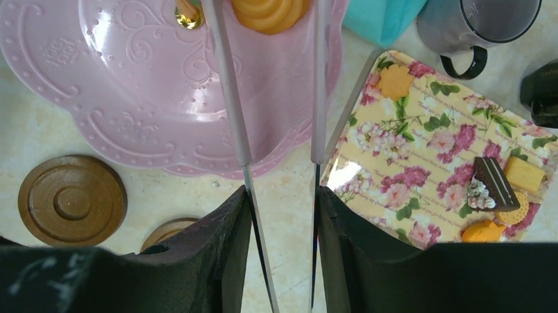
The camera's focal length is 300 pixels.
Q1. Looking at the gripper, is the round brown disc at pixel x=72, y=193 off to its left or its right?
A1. left

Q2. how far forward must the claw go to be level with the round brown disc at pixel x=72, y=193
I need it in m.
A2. 0.097

